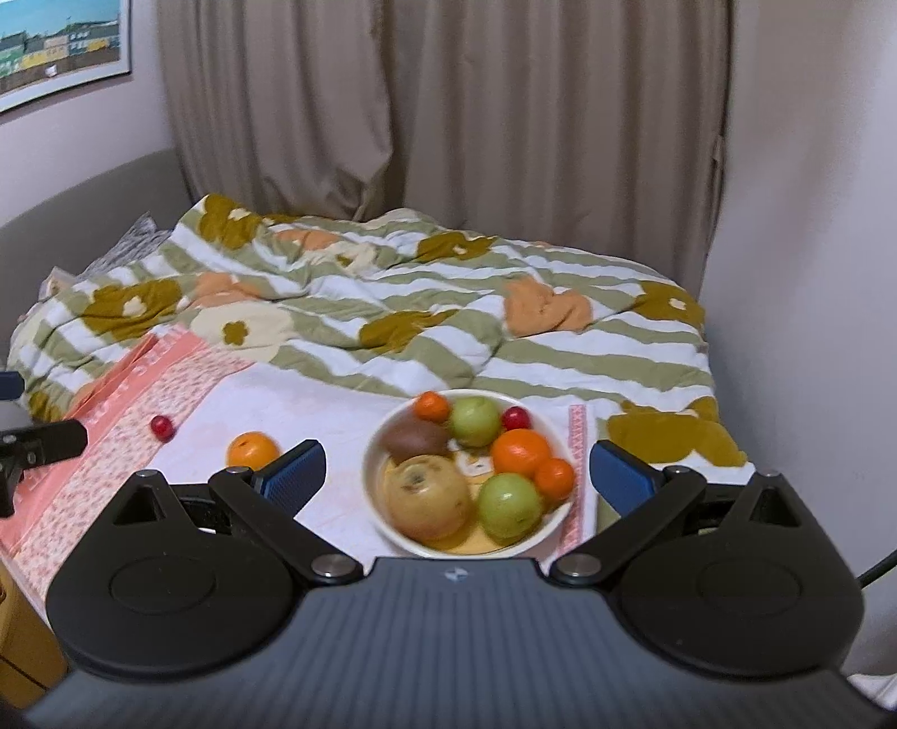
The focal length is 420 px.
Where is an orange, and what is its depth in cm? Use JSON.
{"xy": [518, 451], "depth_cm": 36.9}
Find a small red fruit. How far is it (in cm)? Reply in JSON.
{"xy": [515, 419], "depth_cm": 40.8}
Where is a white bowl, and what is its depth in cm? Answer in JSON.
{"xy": [375, 456], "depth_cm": 38.9}
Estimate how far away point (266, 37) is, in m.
1.099
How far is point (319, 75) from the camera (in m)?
1.164
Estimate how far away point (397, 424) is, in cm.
40.8
